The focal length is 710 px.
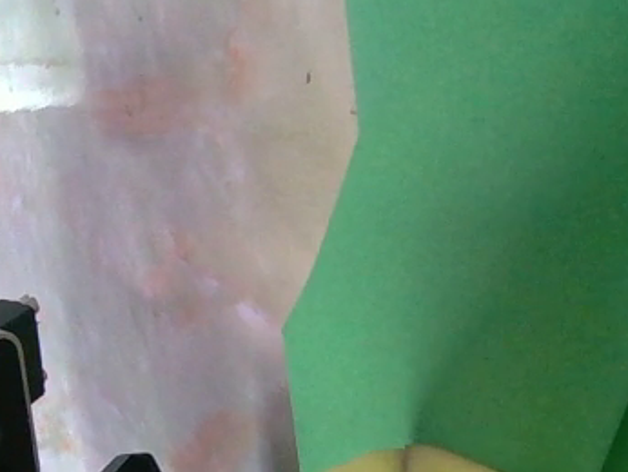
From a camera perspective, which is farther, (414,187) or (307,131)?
(307,131)

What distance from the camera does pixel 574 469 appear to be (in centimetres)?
8.4

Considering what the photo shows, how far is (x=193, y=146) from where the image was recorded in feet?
0.563

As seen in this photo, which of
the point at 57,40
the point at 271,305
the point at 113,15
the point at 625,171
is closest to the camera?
the point at 625,171

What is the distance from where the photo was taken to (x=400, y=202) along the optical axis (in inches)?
3.51

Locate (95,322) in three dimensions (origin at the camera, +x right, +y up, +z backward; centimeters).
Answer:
(-8.5, -3.3, -28.8)

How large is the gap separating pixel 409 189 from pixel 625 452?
0.138 feet

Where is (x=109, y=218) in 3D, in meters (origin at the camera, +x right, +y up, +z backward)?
(-0.066, 0.006, -0.240)

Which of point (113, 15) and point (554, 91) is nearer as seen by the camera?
point (554, 91)

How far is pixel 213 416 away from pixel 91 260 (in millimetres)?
95

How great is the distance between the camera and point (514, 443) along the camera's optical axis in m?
0.087

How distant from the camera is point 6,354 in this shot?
0.438ft

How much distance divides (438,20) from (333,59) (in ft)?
0.128

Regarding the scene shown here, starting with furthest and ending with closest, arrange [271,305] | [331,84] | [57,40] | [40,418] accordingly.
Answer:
[40,418]
[57,40]
[271,305]
[331,84]

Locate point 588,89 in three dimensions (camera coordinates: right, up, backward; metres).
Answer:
(0.028, 0.015, -0.070)

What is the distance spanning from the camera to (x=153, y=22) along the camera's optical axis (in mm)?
174

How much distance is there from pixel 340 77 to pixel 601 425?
67 millimetres

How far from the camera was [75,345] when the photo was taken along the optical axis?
1.081 ft

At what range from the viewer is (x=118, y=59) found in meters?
0.199

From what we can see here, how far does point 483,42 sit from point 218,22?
8.3cm

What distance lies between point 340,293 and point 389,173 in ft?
0.071

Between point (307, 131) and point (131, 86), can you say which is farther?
point (131, 86)

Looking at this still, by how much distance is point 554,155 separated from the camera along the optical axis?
0.242ft
